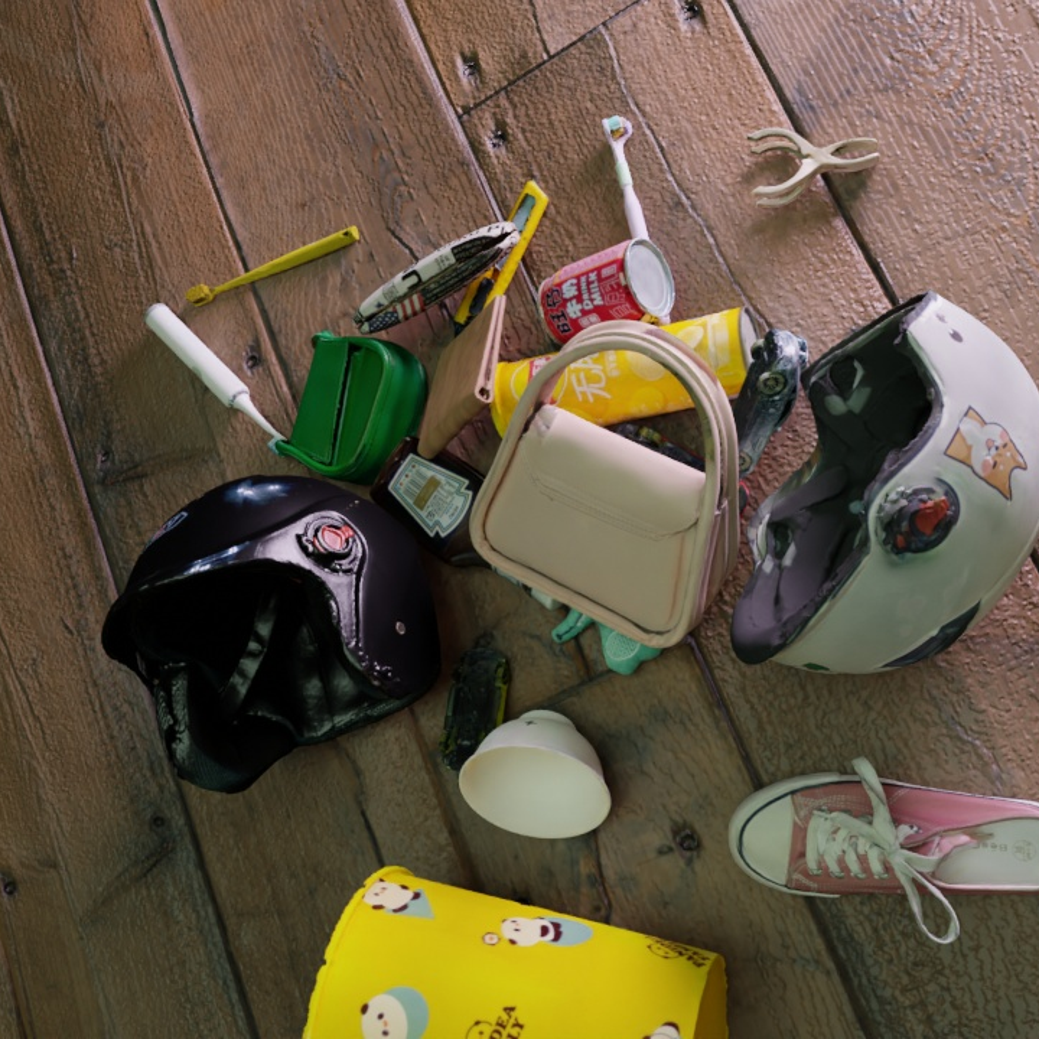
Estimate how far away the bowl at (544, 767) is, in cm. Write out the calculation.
Opposite edges: (457, 781), (606, 781)
Actual span across the line of sight ~ 11.7 cm
Apparent span = 606 - 457 = 149 px
Focal length ~ 1320 px
Distance from the camera = focal length * actual span / apparent span = 1320 * 11.7 / 149 = 103.7 cm
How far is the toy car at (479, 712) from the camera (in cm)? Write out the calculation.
Opposite edges: (481, 637), (458, 771)
Actual span across the line of sight ~ 11.2 cm
Apparent span = sqrt((481 - 458)**2 + (771 - 637)**2) = 136 px
Distance from the camera = focal length * actual span / apparent span = 1320 * 11.2 / 136 = 108.7 cm
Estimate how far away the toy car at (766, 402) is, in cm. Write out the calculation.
Opposite edges: (791, 332), (739, 476)
Actual span across the line of sight ~ 11.2 cm
Apparent span = sqrt((791 - 739)**2 + (476 - 332)**2) = 153 px
Distance from the camera = focal length * actual span / apparent span = 1320 * 11.2 / 153 = 96.6 cm
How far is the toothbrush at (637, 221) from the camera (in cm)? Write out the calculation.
Opposite edges: (615, 115), (661, 324)
Actual span across the line of sight ~ 17.8 cm
Apparent span = sqrt((661 - 615)**2 + (324 - 115)**2) = 214 px
Distance from the camera = focal length * actual span / apparent span = 1320 * 17.8 / 214 = 109.8 cm
